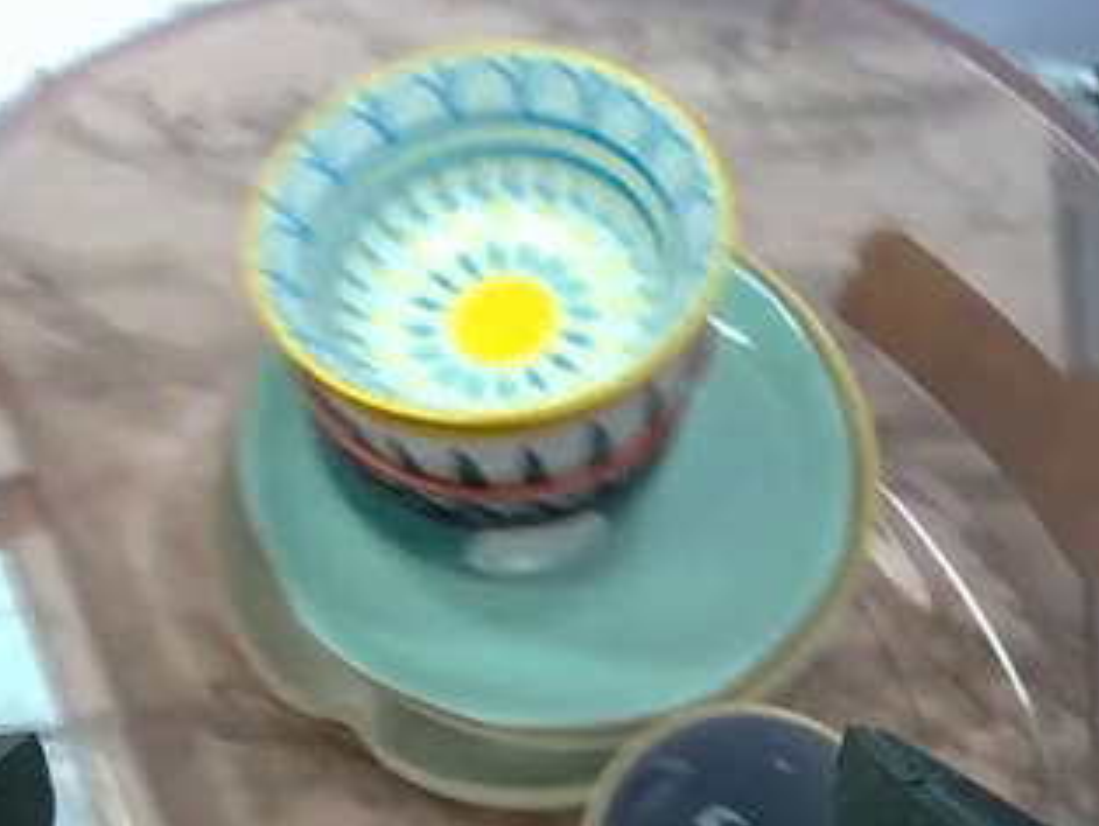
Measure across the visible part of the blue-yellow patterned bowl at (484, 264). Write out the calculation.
Physical size ≈ 13.1 cm
Edge pixels: (380, 71), (642, 472)
Apparent size = sqrt((642 - 380)^2 + (472 - 71)^2) = 479 px
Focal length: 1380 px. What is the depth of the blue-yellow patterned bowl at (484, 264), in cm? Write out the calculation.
Depth = focal length * physical size / apparent size = 1380 * 13.1 / 479 = 37.7 cm
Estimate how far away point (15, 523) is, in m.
0.33
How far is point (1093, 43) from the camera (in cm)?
64.3
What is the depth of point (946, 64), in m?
0.43
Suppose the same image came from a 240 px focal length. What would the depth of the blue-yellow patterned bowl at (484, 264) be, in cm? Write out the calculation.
Depth = focal length * physical size / apparent size = 240 * 13.1 / 479 = 6.6 cm
